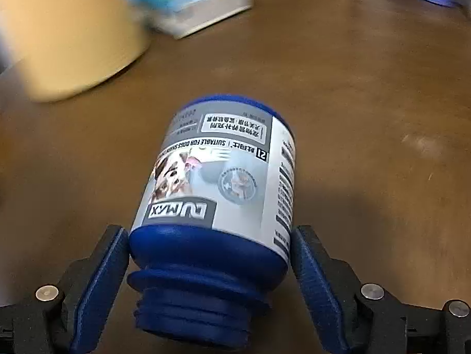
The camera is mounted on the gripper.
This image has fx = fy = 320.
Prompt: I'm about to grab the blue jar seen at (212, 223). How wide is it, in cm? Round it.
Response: 5 cm

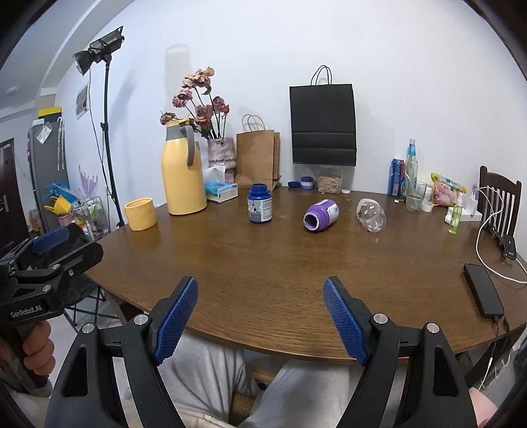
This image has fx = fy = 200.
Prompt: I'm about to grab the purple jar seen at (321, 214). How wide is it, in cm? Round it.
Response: 6 cm

